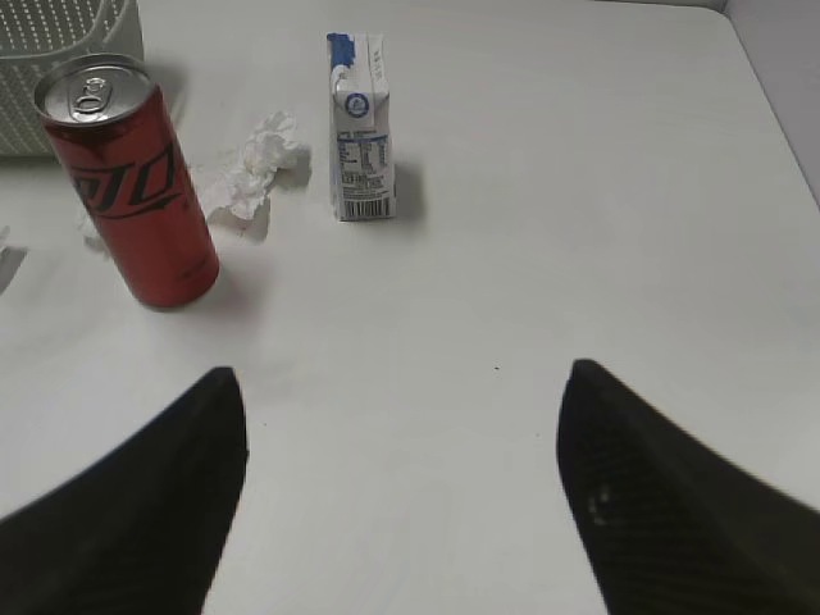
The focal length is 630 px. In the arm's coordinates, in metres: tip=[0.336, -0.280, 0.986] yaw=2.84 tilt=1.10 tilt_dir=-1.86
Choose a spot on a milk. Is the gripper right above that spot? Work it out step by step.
Milk: at (363, 173)
Going straight down, the gripper lands: below the image
Offset right in the image ≈ -0.026 m
Offset up in the image ≈ 0.248 m
Image right, in the arm's axes = (cos(yaw), sin(yaw)) = (cos(2.84), sin(2.84)) = (-0.955, 0.297)
Image up, in the arm's axes = (-sin(yaw), cos(yaw)) = (-0.297, -0.955)
Move = offset right · image right + offset up · image up = -0.026 · (-0.955, 0.297) + 0.248 · (-0.297, -0.955) = (-0.049, -0.245) m
New position = tip + move = (0.336, -0.280) + (-0.049, -0.245) = (0.287, -0.525) m
Length of the move = √((-0.049)² + (-0.245)²) = 0.250 m
Lined up (within 0.02 m)? 0.250 ≥ 0.02, so no
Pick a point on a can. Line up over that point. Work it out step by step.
Can: at (104, 114)
Going straight down, the gripper lands: below the image
Offset right in the image ≈ -0.130 m
Offset up in the image ≈ 0.179 m
Image right, in the arm's axes = (cos(yaw), sin(yaw)) = (cos(2.84), sin(2.84)) = (-0.955, 0.297)
Image up, in the arm's axes = (-sin(yaw), cos(yaw)) = (-0.297, -0.955)
Move = offset right · image right + offset up · image up = -0.130 · (-0.955, 0.297) + 0.179 · (-0.297, -0.955) = (0.071, -0.210) m
New position = tip + move = (0.336, -0.280) + (0.071, -0.210) = (0.407, -0.490) m
Length of the move = √(0.071² + (-0.210)²) = 0.222 m
Already lined up (within 0.02 m)? 0.222 ≥ 0.02, so no
